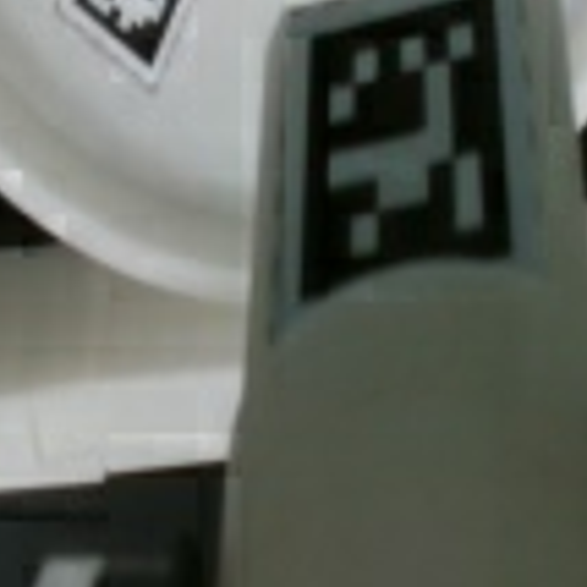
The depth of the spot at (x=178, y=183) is 23 centimeters.
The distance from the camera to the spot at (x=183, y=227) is 23 centimeters.
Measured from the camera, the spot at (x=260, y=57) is 21 centimeters away.
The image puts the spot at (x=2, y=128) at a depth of 21 centimeters.
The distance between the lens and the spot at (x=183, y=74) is 22 centimeters.
